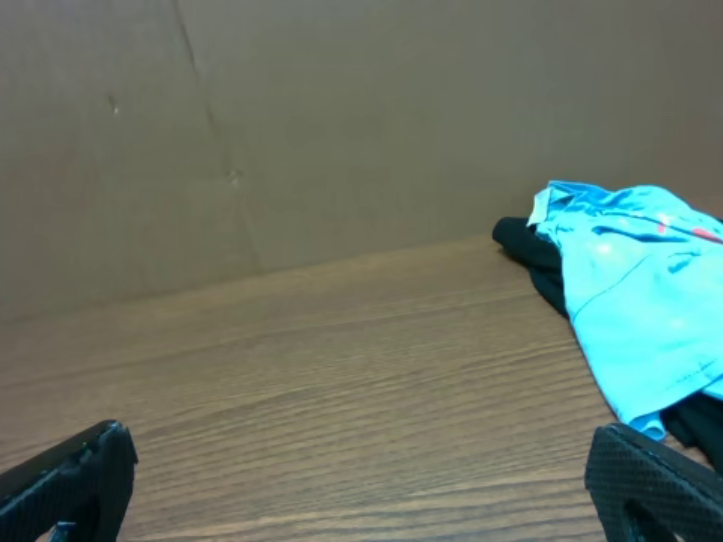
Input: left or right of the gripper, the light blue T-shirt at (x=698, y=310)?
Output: right
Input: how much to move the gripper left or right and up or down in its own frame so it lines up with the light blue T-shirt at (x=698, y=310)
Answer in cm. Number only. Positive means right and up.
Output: [23.8, -9.9]
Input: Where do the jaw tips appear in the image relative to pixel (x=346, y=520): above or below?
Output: above
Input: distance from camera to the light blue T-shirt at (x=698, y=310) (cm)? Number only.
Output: 34.3
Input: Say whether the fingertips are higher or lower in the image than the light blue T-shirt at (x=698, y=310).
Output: lower
